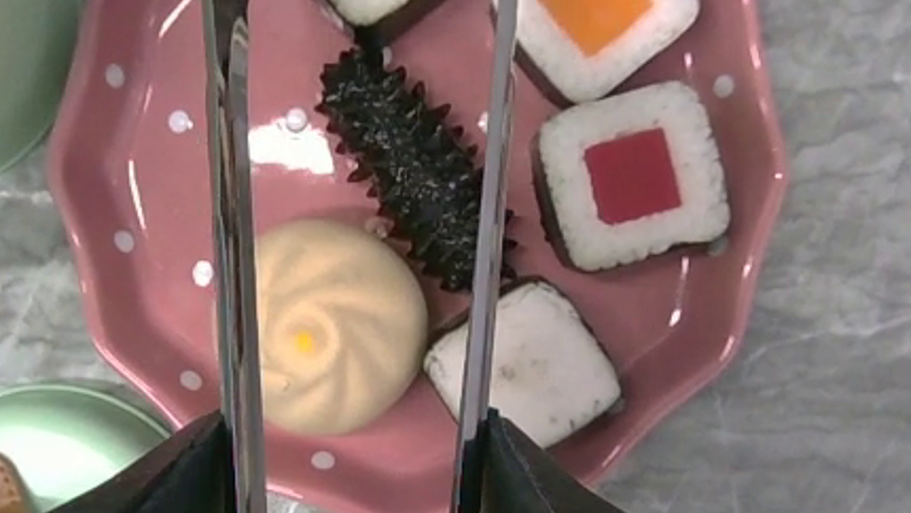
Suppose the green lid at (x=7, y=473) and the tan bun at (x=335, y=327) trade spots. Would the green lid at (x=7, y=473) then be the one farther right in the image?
yes
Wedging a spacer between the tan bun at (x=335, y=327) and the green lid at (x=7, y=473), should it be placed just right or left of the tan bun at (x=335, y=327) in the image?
left
